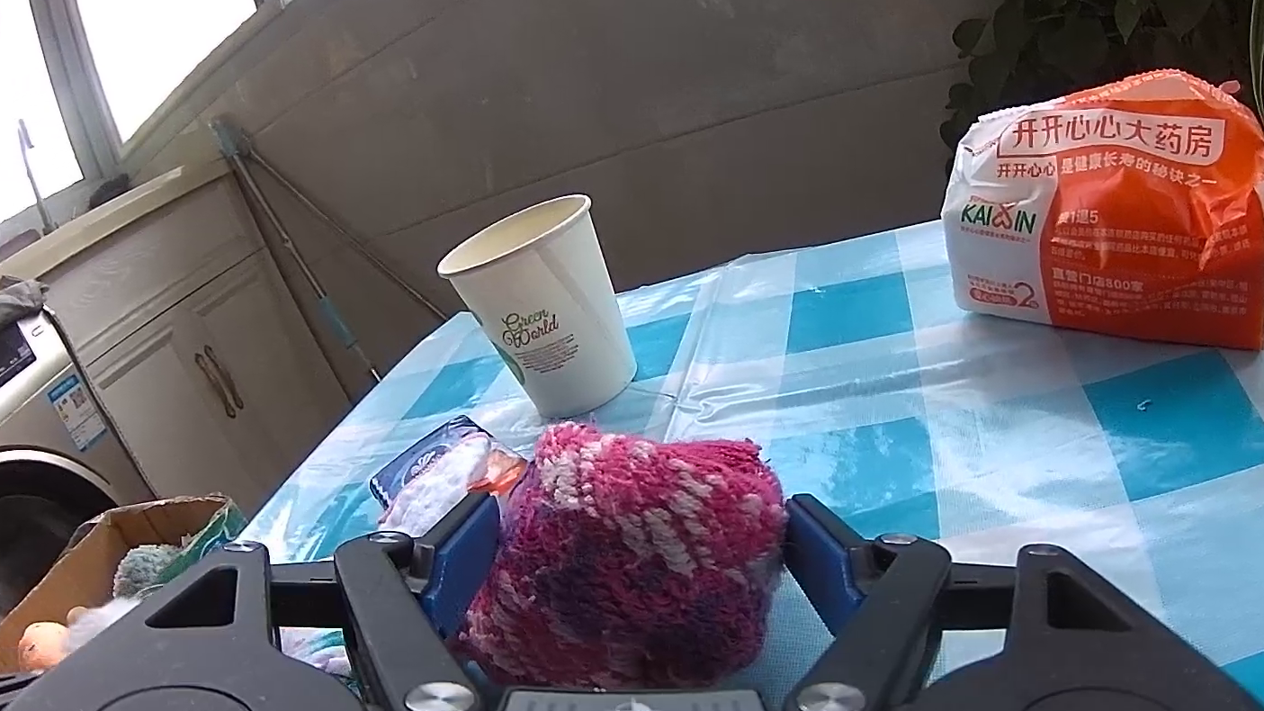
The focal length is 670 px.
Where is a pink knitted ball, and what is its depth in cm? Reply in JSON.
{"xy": [633, 558], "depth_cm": 10.7}
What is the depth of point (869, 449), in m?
0.199
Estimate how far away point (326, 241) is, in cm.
113.2
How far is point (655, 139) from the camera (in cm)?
87.1
